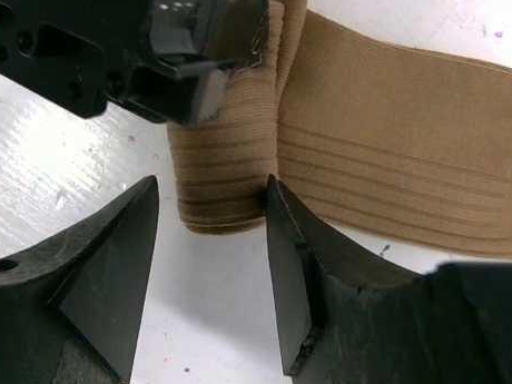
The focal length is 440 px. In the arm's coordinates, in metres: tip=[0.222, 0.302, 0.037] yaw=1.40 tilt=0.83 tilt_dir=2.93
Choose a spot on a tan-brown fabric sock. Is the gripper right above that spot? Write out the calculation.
Tan-brown fabric sock: pixel (415, 146)
Where the gripper would land: (210, 187)
Error right in the image ~ 0.084 m
Error up in the image ~ 0.013 m
Image right, in the arm's axes = (cos(yaw), sin(yaw)) = (cos(1.40), sin(1.40)) = (0.170, 0.985)
Image up, in the arm's axes = (-sin(yaw), cos(yaw)) = (-0.985, 0.170)
Move = error right * image right + error up * image up = 0.084 * (0.170, 0.985) + 0.013 * (-0.985, 0.170) = (0.001, 0.085) m
New position = tip + move = (0.222, 0.302) + (0.001, 0.085) = (0.223, 0.387) m
Distance to move = sqrt(0.001**2 + 0.085**2) = 0.085 m
Lined up (within 0.02 m)? 0.085 >= 0.02, so no
